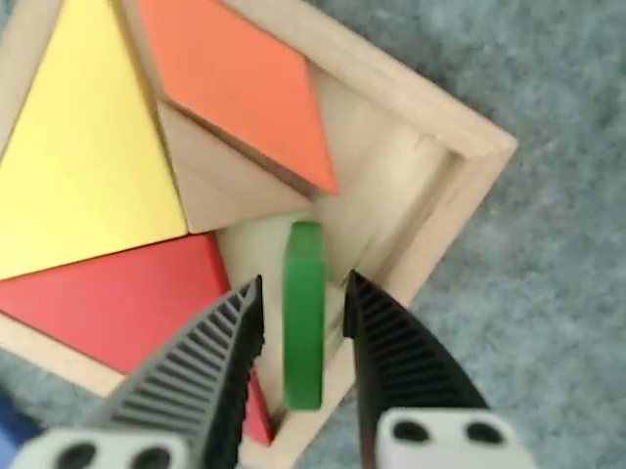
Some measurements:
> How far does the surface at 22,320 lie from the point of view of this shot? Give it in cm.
Somewhere near 12.3 cm.
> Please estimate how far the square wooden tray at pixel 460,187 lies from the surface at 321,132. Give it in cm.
Best guess: 3.8 cm.
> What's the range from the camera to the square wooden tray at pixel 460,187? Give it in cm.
It's 11.4 cm away.
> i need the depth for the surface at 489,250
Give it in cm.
Estimated at 12.8 cm.
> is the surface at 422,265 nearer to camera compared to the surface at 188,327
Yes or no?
No.
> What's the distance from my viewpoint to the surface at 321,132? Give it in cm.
The depth is 11.1 cm.
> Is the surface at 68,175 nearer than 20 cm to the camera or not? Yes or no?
Yes.
